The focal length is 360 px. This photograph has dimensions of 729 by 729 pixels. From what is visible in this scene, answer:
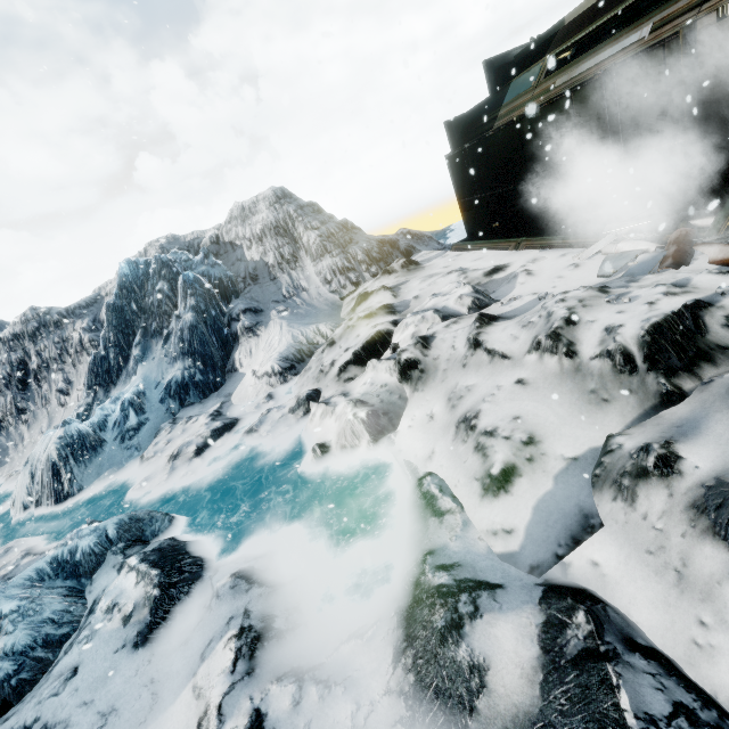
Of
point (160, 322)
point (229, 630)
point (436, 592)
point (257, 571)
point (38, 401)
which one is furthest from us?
point (38, 401)

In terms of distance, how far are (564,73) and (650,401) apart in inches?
303

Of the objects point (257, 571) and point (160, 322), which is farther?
point (160, 322)

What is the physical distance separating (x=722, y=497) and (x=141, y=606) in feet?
19.5

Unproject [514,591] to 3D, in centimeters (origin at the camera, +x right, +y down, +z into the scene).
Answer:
(127, 193, 310)

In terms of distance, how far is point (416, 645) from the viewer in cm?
300

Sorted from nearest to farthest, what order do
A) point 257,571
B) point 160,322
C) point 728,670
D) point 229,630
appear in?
point 728,670 → point 229,630 → point 257,571 → point 160,322

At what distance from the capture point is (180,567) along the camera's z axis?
4.85 metres

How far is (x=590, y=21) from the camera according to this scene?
8.41 meters

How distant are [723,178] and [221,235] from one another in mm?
17393

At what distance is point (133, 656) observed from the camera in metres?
4.10

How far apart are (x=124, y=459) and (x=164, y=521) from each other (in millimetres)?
4543

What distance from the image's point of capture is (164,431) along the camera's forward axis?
993cm

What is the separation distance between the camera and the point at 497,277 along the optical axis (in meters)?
8.42

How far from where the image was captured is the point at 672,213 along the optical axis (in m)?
6.07

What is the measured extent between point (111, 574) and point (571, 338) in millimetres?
7100

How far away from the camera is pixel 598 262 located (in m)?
6.64

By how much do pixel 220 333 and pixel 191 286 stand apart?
2305 mm

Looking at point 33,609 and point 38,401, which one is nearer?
point 33,609

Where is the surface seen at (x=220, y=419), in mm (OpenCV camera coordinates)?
(-3712, 1423, 9391)

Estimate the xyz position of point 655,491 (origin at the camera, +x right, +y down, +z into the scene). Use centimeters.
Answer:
(239, 104, 300)

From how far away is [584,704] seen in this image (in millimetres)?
2164
